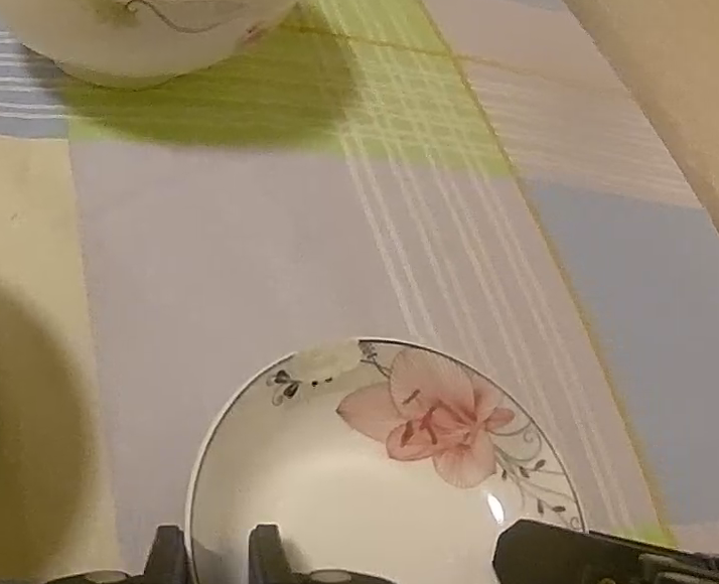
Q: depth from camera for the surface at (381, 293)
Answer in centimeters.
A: 23.9
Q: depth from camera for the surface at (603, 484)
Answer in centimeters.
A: 22.9
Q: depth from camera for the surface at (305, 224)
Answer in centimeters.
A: 24.6
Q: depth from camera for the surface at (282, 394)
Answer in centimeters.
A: 18.2
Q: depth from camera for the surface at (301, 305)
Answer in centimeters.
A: 22.6
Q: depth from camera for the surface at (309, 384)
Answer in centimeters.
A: 18.5
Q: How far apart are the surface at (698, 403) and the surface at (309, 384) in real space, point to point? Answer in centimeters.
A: 16.8
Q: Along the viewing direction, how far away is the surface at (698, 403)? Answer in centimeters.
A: 26.9
